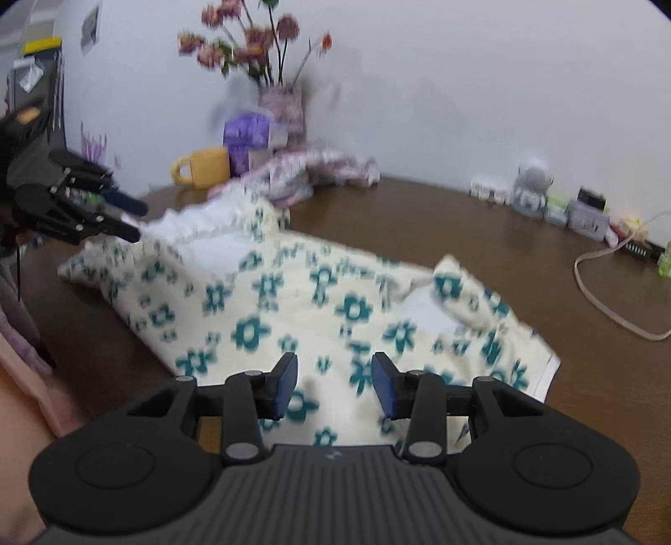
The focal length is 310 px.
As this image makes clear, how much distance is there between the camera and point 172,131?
3.573 ft

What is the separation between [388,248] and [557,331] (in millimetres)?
239

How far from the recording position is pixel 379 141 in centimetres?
76.5

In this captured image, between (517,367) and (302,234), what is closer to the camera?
(517,367)

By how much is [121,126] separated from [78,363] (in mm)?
1664

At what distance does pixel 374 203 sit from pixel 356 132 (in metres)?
0.336

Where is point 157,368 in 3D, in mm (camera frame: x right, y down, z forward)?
(-145, 69, 220)

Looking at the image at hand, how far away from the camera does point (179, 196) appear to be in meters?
0.613

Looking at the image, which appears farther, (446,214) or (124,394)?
(446,214)

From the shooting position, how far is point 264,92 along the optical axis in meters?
0.706

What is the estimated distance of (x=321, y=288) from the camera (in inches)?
11.68

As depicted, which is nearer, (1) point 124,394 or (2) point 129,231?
(1) point 124,394

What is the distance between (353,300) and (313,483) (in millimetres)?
239

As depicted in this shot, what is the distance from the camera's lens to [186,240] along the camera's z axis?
1.316 feet

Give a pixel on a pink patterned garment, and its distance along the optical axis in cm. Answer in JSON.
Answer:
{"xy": [310, 172], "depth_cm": 56.0}

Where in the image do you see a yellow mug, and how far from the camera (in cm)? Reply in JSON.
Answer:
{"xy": [205, 167], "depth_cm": 63.1}

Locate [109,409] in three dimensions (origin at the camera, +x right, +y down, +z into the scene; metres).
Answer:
(-0.172, 0.096, 0.179)

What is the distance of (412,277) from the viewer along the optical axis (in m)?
0.318

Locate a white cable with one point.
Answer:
(618,319)

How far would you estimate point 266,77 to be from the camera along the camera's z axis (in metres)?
0.690
